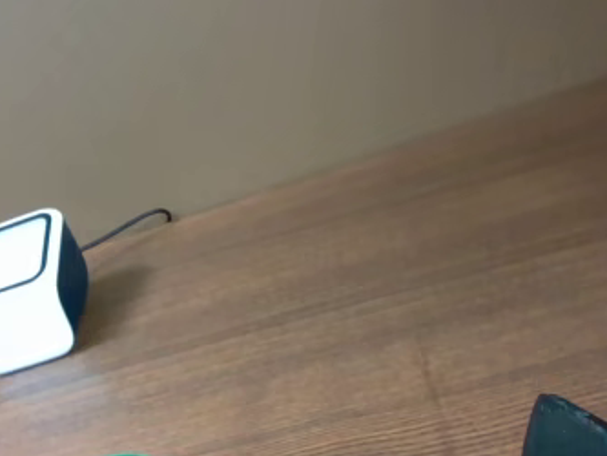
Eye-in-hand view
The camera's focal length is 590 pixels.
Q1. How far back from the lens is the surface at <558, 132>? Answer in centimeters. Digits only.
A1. 54.9

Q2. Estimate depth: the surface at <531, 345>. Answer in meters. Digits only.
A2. 0.345

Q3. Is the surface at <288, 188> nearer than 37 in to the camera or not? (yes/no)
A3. yes

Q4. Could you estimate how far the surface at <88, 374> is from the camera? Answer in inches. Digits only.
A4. 17.4

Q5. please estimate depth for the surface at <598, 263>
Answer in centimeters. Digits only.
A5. 38.7

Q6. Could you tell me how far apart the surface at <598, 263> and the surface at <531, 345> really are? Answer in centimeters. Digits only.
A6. 8.3

